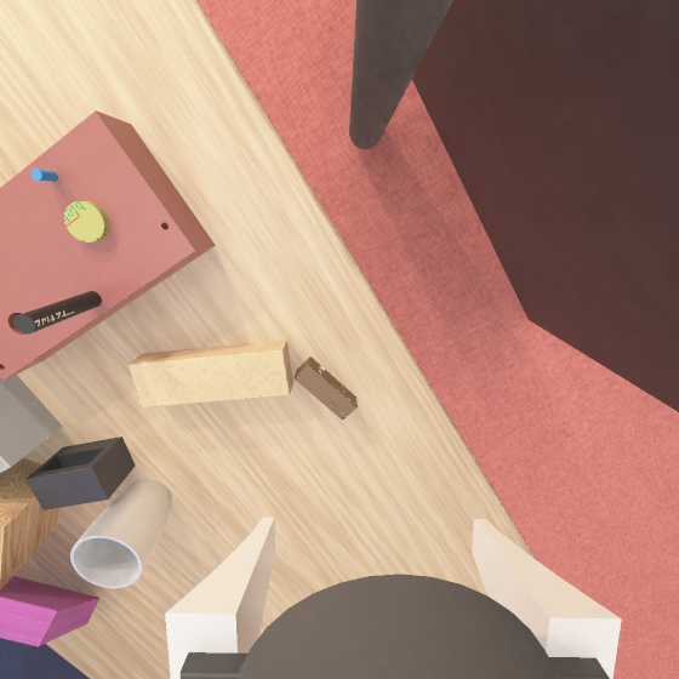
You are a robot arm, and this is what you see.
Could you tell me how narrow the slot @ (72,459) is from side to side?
0.9 inches.
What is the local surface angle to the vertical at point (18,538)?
0°.
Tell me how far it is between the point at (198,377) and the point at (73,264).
4.6 inches.
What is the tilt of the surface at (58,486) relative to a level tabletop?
0°.
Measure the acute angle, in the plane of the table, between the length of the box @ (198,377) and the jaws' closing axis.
6°.
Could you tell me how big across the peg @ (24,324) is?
0.5 inches.
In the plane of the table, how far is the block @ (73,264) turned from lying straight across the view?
31°.
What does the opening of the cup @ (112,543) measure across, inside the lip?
2.1 inches.
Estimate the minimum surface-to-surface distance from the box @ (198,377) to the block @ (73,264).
1.6 inches.
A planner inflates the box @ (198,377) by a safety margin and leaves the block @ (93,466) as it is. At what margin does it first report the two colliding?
2.3 inches.
